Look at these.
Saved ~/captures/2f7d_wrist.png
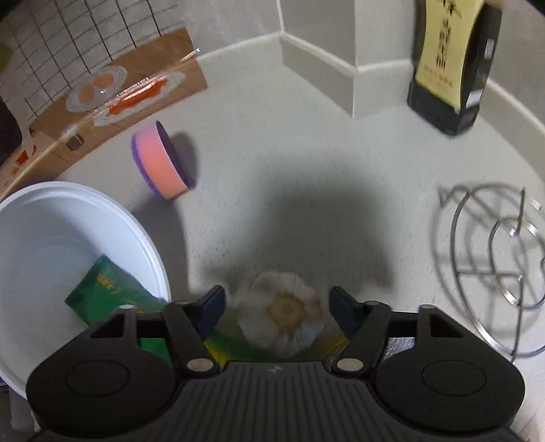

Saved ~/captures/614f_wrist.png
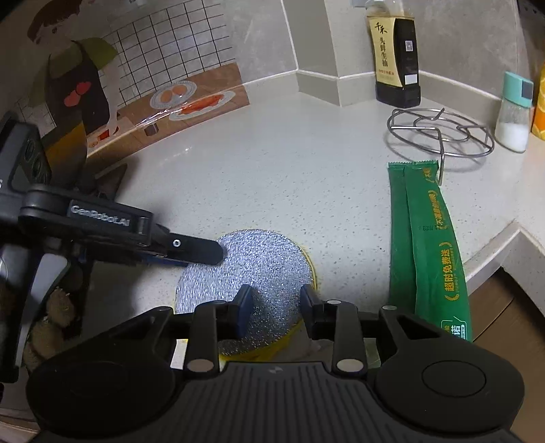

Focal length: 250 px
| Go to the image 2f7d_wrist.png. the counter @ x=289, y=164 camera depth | 239 millimeters |
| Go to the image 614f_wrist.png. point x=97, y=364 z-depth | 47 millimeters |
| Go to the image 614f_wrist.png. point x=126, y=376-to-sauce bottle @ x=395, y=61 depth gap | 284 millimeters |
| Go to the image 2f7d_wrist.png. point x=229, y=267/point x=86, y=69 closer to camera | point x=229, y=267 |
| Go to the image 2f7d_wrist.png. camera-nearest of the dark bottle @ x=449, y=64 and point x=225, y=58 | the dark bottle @ x=449, y=64 |
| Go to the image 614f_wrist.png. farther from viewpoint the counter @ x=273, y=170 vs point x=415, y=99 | point x=415, y=99 |
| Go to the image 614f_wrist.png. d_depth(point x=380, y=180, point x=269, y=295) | 105 millimeters |
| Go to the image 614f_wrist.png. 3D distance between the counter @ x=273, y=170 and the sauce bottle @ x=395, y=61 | 304 millimeters |
